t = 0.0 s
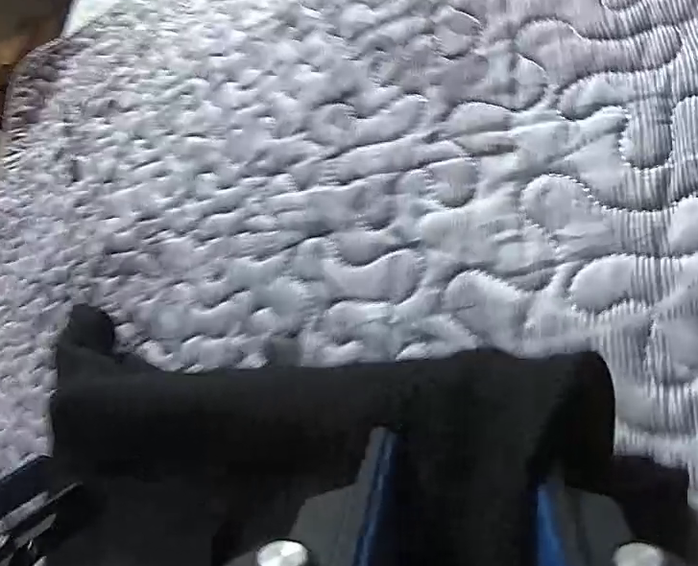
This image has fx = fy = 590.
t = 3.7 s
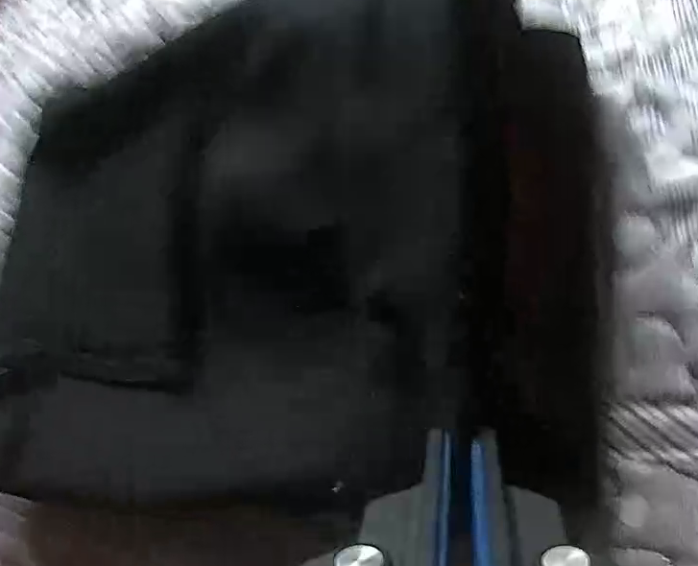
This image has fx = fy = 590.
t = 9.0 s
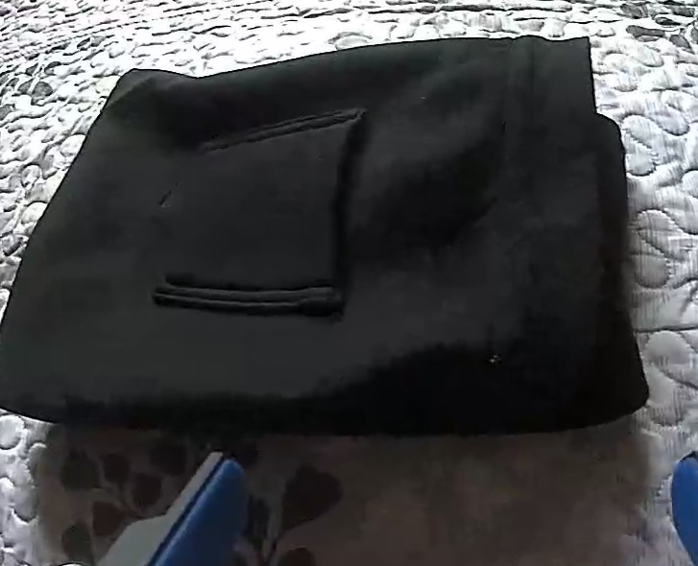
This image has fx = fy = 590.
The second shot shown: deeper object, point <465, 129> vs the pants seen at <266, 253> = The pants seen at <266, 253>
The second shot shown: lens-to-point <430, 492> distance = 10 centimeters
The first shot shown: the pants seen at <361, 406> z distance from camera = 14 centimeters
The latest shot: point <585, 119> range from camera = 21 centimeters
